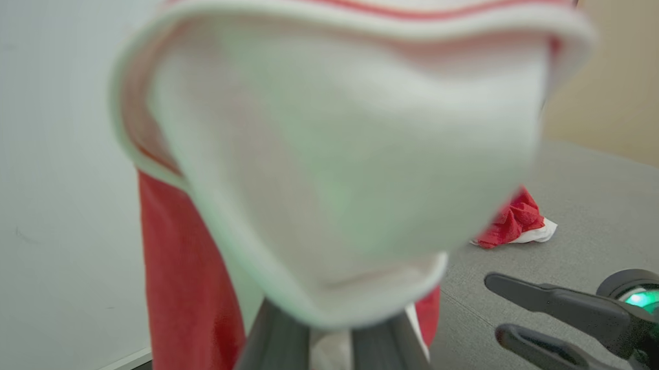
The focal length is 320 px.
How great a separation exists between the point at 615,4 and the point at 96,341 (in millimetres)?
1689

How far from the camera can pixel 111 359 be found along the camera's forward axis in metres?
0.56

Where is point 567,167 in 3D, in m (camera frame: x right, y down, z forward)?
(0.680, -0.050, 0.900)

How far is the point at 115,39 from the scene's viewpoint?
0.39 m

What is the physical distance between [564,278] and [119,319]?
71.9 centimetres

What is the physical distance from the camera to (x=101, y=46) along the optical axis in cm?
38.2

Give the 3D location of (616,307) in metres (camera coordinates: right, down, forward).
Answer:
(0.152, 0.065, 0.164)

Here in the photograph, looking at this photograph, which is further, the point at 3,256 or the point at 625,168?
the point at 625,168

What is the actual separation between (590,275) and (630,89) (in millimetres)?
1077

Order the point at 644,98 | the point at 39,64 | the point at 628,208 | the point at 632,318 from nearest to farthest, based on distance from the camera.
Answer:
the point at 632,318 → the point at 39,64 → the point at 628,208 → the point at 644,98

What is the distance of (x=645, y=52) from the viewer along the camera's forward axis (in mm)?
995

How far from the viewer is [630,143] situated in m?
1.15

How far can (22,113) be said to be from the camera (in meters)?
0.35

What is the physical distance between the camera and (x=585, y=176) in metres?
0.84

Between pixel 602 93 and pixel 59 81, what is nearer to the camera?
pixel 59 81

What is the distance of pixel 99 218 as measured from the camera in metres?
0.46

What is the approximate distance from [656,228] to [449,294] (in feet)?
1.62

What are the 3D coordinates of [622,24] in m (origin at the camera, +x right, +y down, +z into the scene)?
(0.981, -0.538, 1.017)

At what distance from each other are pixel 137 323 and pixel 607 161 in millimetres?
1341

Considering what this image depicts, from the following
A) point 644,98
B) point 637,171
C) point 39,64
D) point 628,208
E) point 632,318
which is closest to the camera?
point 632,318

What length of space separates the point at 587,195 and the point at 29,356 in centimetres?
112.4

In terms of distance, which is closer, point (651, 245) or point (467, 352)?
point (467, 352)

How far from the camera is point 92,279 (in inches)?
18.92
